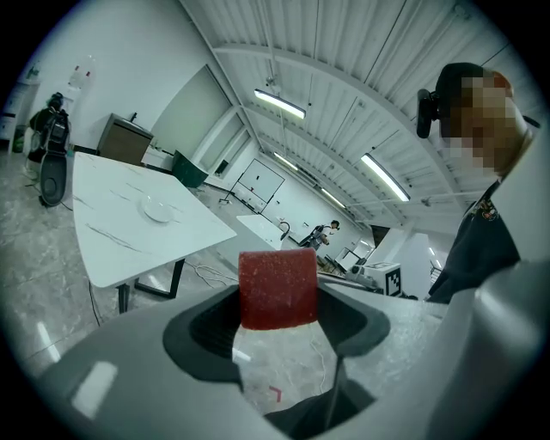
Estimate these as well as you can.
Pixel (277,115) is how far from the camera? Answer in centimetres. Around 298.7 cm.
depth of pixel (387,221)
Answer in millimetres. Around 3369 mm.
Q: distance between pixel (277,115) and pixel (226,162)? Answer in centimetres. Around 276.7 cm.
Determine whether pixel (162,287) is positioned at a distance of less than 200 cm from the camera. Yes.
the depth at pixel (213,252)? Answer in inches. Around 66.2 in.
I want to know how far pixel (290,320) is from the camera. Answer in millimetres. Around 94 mm.
